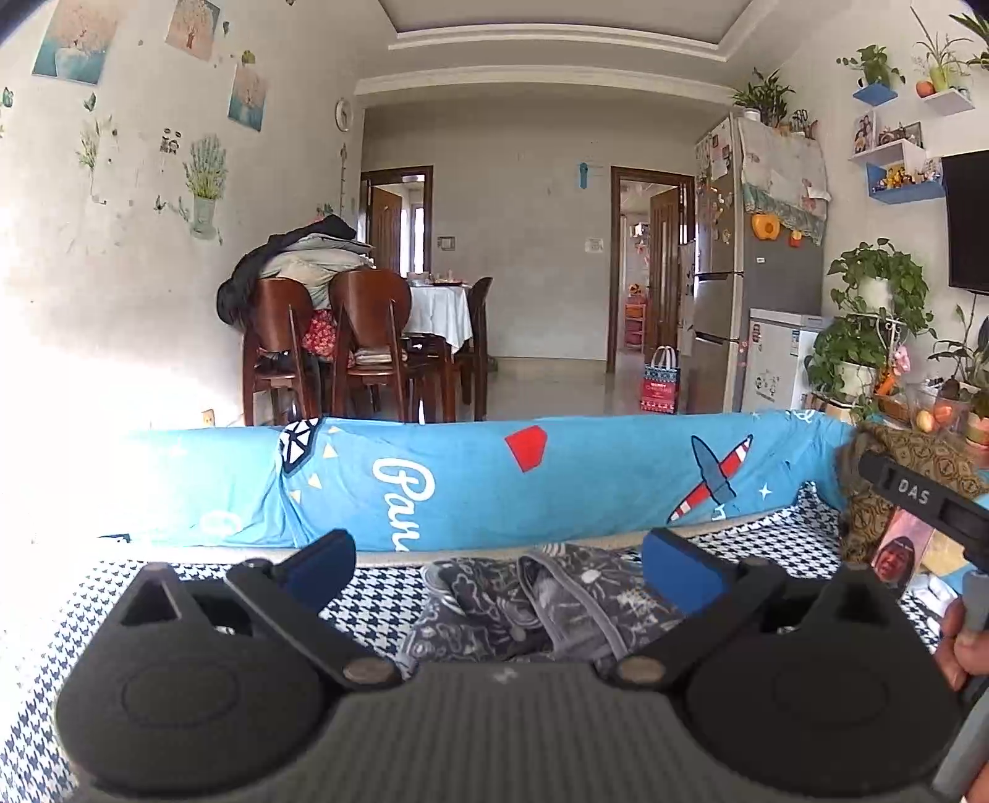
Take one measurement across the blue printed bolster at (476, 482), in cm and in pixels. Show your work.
Physical size ≈ 18.1 cm
Edges: (476, 422), (478, 548)
Size in pixels = sqrt((478 - 476)^2 + (548 - 422)^2) = 126 px
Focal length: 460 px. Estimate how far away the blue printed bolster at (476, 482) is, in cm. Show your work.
Distance = focal length * physical size / size in pixels = 460 * 18.1 / 126 = 66.1 cm
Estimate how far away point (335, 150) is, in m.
2.613
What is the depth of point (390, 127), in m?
3.721
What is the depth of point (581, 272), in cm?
417.9
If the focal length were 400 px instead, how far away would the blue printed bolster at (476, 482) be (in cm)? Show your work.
Distance = focal length * physical size / size in pixels = 400 * 18.1 / 126 = 57.5 cm
